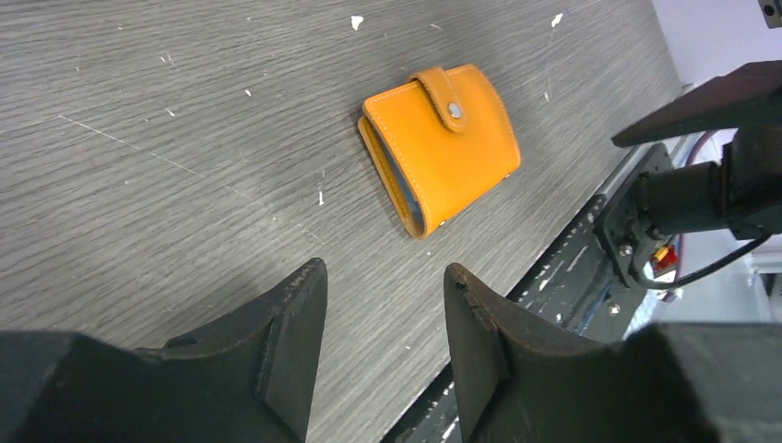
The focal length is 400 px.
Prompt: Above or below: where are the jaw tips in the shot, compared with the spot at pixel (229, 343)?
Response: The jaw tips appear above the spot at pixel (229, 343) in the shot.

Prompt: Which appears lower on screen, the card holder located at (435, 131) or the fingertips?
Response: In the picture, the fingertips appear lower than the card holder located at (435, 131).

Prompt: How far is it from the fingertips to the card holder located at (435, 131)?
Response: About 101mm straight-line.

